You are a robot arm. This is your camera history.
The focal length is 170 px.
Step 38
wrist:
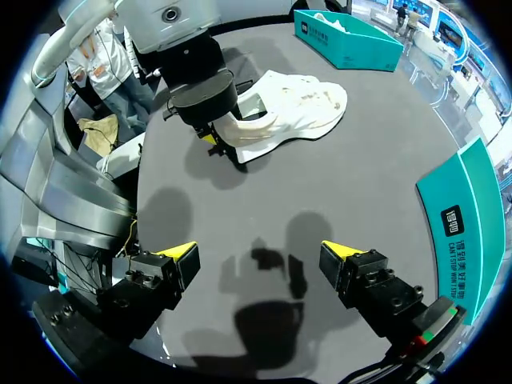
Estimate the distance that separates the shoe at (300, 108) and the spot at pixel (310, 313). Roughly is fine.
341 mm
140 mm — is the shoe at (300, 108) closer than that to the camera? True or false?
false
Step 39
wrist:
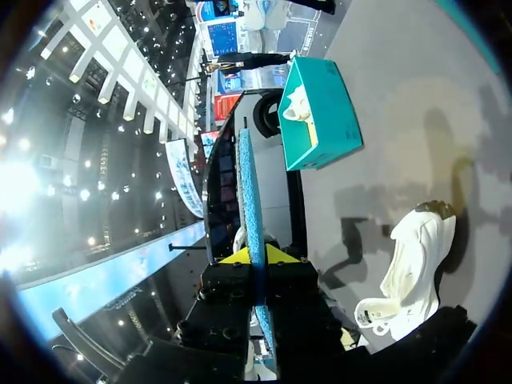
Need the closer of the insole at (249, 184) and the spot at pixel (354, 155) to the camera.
the insole at (249, 184)
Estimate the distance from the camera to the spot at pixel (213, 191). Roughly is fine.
2767 mm
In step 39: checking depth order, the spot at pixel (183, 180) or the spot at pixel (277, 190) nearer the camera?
the spot at pixel (277, 190)
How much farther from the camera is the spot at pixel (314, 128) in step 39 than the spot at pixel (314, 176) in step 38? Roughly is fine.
85 mm
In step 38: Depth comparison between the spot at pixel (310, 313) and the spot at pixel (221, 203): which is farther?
the spot at pixel (221, 203)
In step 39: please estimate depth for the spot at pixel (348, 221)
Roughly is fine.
495 mm
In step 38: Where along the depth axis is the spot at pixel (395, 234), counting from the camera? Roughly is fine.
227 mm
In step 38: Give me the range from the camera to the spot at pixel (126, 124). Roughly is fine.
934 mm
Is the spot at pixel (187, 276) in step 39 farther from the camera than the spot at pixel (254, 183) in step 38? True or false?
true
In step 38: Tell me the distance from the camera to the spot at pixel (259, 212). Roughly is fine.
280 mm
